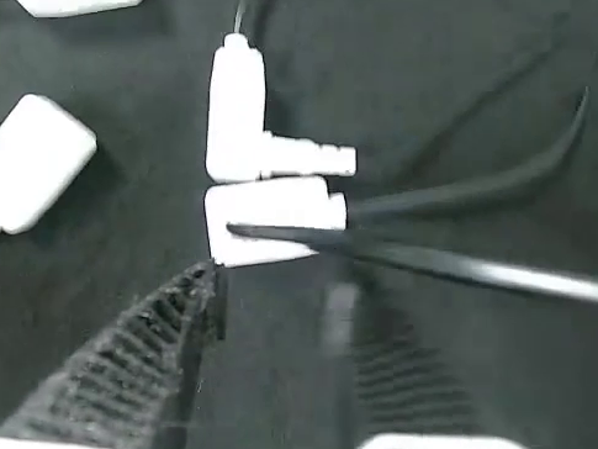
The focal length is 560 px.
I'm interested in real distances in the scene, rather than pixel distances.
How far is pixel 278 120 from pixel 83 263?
104mm

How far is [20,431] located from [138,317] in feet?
0.102

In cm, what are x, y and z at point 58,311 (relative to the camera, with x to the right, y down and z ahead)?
(-10.2, 3.7, 23.5)

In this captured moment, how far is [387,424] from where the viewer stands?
3.42 inches

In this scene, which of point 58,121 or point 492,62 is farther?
point 492,62

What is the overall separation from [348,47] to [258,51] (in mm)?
40

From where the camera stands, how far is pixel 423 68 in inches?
9.73

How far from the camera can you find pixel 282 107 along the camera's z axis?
243mm

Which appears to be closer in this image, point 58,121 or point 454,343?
point 58,121

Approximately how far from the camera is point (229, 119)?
21.8 cm

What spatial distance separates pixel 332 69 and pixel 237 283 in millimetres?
102

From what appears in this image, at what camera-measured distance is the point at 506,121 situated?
24.9 cm

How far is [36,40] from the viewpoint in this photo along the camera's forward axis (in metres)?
0.235

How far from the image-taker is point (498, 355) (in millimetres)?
248

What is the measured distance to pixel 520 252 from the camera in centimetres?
24.9

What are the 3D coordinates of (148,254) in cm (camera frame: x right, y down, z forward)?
(-6.5, 1.3, 23.8)

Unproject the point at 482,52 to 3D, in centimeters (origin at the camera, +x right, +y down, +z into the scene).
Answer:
(8.1, -7.6, 24.9)

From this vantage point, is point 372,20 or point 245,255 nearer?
point 245,255

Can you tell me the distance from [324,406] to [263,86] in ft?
0.447

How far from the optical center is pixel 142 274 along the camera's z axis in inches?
9.36

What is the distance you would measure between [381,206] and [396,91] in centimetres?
5.1
